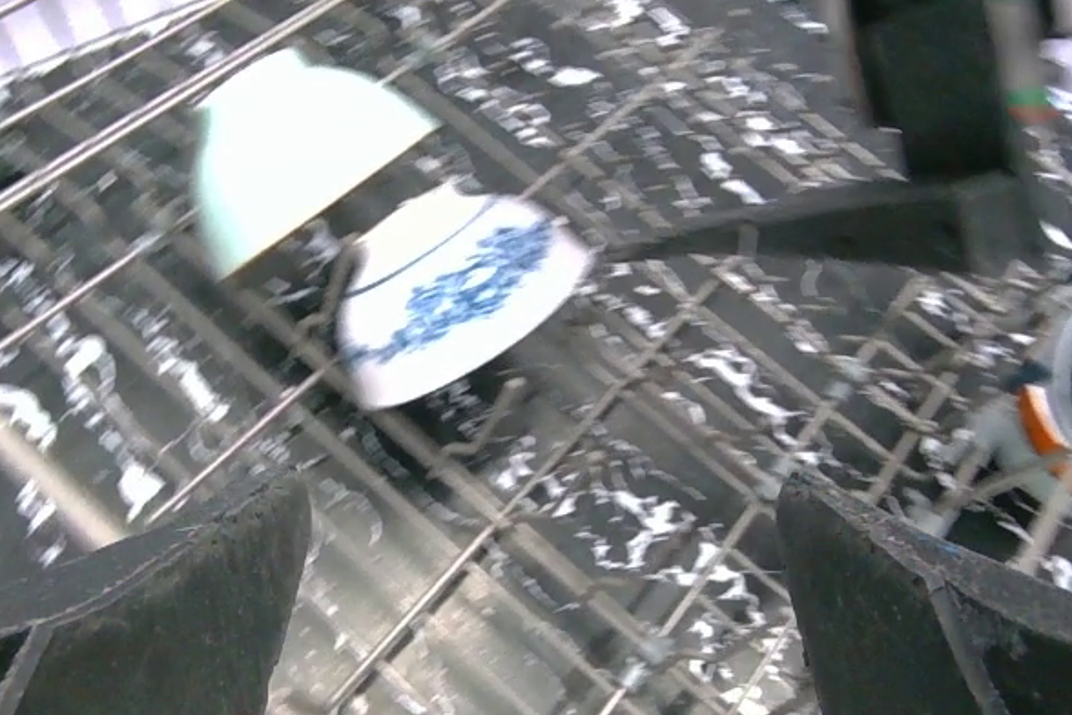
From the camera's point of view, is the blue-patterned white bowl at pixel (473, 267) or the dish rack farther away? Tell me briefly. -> The dish rack, by depth.
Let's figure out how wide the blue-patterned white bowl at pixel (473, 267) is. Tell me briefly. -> It's about 101 mm across.
